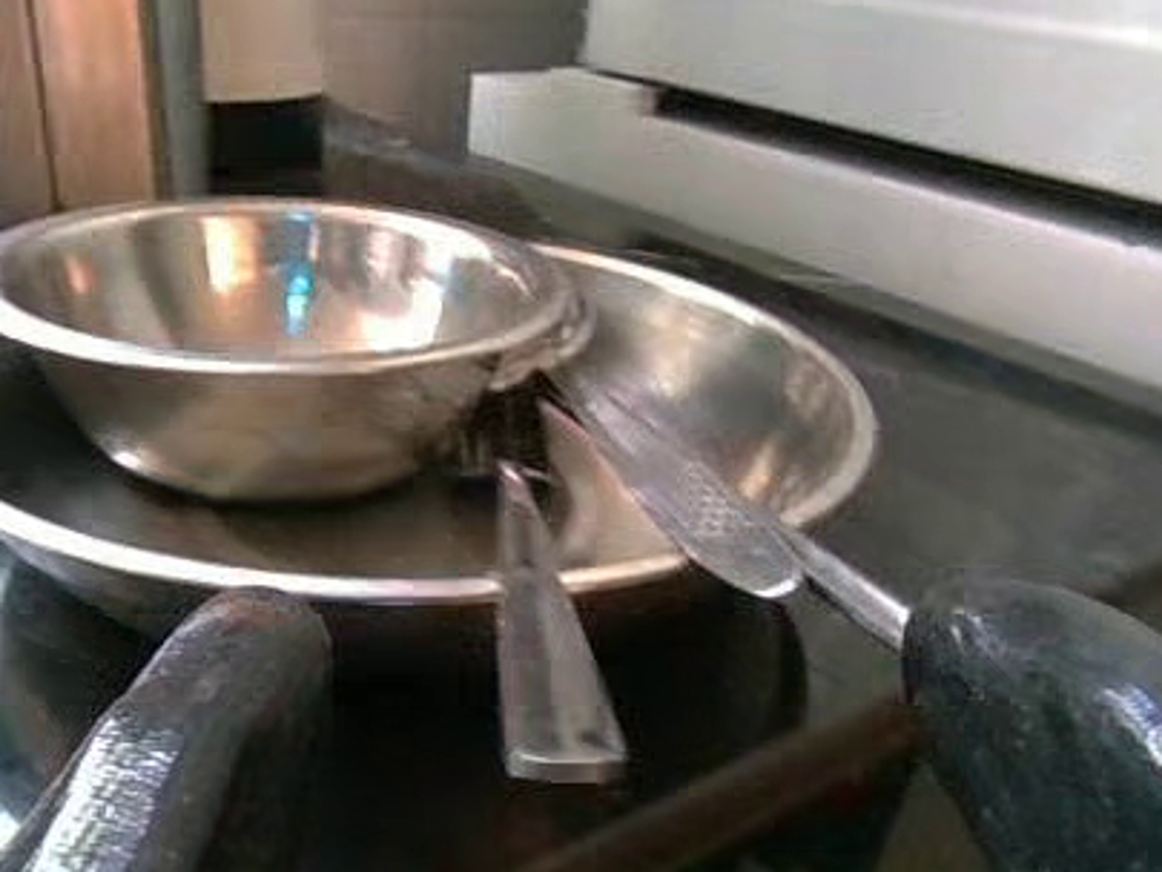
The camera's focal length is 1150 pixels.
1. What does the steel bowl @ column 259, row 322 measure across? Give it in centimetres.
That'd be about 10.7 centimetres.
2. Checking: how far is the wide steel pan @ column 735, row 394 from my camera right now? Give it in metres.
I'd say 0.245 metres.
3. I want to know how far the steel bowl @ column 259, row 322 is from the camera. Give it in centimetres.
I'd estimate 25.6 centimetres.
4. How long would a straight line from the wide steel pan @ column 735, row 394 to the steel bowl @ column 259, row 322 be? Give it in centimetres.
Just about 10.6 centimetres.
